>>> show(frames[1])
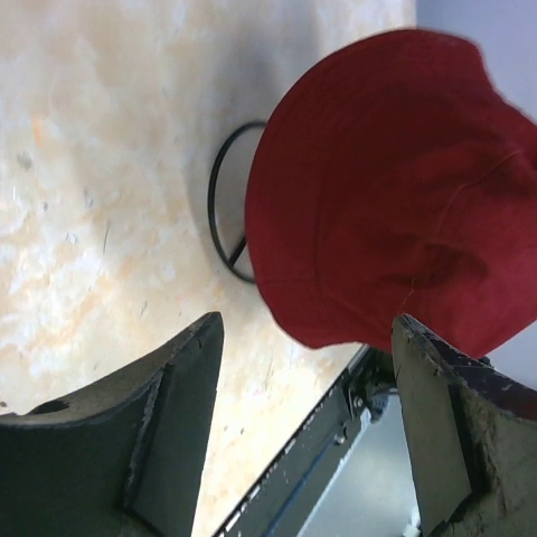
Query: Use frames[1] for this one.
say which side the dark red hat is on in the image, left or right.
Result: right
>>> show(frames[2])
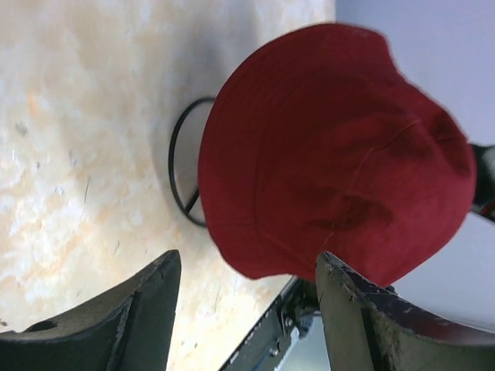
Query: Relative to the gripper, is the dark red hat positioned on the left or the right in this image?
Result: right
